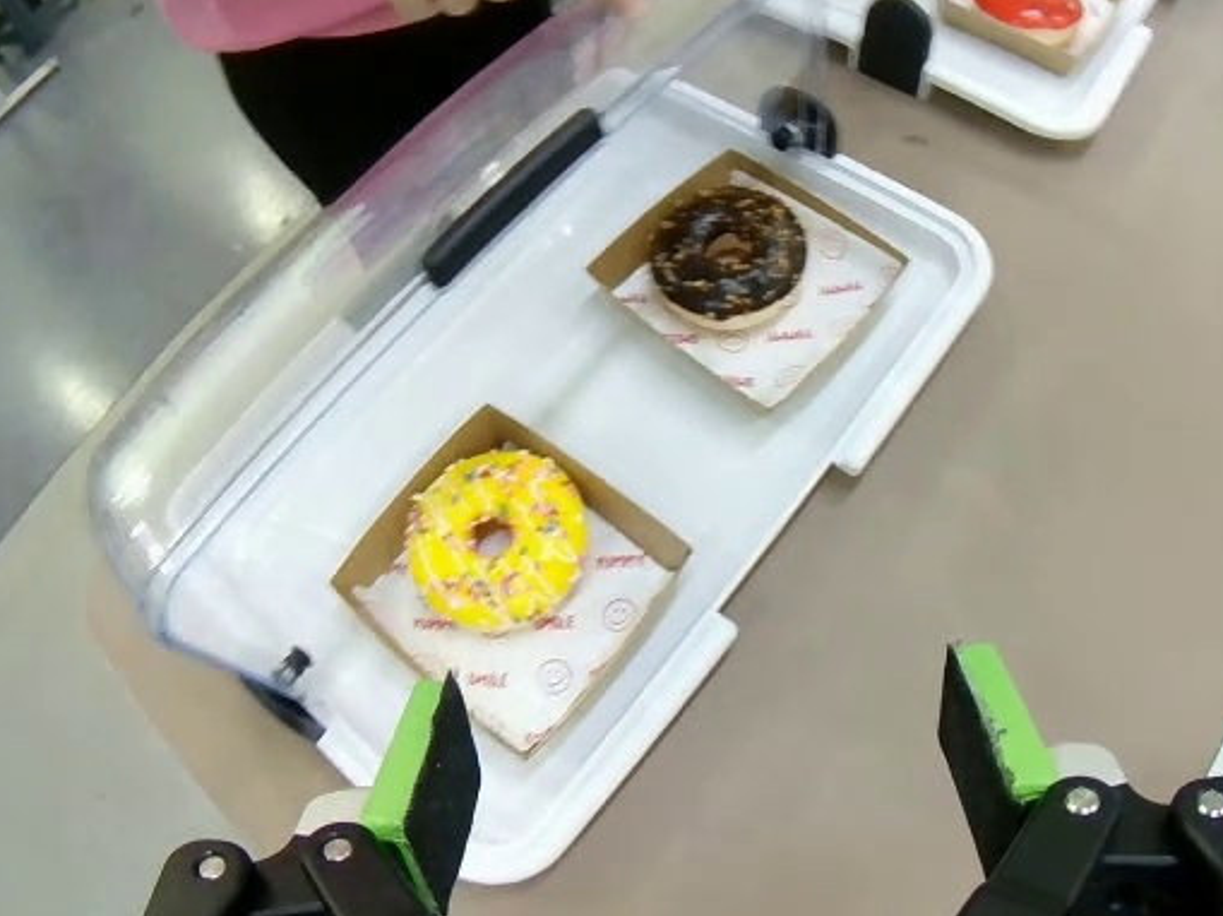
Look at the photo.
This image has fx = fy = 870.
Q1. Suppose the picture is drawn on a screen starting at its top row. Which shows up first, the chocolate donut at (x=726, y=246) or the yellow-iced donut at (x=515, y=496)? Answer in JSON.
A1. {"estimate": "the chocolate donut"}

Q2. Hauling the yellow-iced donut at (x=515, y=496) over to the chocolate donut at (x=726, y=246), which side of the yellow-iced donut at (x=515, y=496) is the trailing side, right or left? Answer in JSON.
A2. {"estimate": "left"}

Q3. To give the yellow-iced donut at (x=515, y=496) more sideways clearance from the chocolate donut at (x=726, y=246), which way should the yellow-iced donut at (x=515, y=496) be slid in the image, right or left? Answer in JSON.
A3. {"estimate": "left"}

